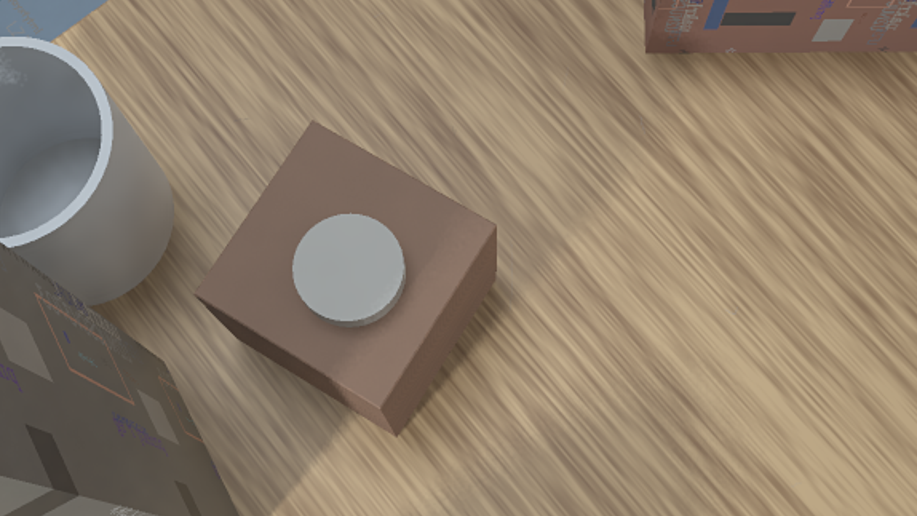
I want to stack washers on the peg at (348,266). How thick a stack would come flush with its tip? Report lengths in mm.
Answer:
8 mm
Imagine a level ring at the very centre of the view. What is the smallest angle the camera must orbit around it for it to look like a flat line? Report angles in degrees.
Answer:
73°
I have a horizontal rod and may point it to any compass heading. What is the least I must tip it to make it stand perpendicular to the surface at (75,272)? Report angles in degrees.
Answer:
1°
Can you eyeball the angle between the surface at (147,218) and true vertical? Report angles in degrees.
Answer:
1°
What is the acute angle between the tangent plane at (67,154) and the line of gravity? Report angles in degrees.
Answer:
90°
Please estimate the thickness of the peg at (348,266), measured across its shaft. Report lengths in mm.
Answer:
34 mm
